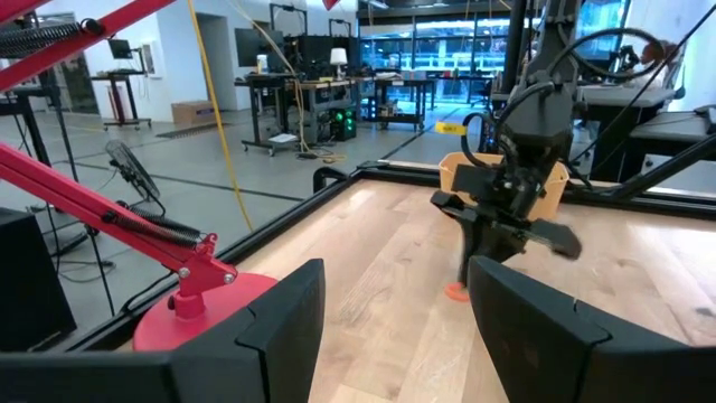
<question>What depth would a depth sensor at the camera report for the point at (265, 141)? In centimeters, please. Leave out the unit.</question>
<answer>479</answer>
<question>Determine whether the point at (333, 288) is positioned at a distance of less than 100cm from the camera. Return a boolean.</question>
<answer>True</answer>
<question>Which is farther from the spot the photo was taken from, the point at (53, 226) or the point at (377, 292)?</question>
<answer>point at (53, 226)</answer>
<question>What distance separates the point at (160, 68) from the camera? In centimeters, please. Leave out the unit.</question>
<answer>519</answer>
